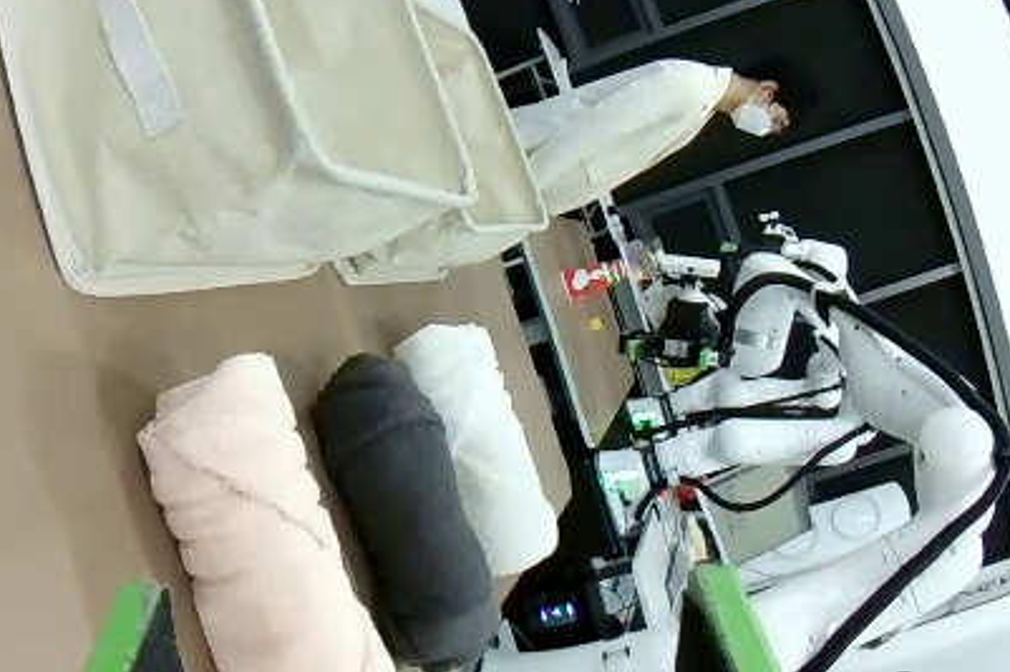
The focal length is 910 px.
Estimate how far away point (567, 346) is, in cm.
215.6
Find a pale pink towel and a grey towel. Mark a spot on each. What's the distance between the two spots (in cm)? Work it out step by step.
Pale pink towel: pixel (308, 670), depth ≈ 38.0 cm
Grey towel: pixel (381, 431), depth ≈ 55.2 cm
Difference across the image ≈ 9.3 cm
Depth difference = 55.2 - 38.0 = 17.2 cm
Distance = √(difference across the image² + depth difference²) = √(9.3² + 17.2²) = 19.6 cm
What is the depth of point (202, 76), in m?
0.366
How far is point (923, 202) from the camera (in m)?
4.046
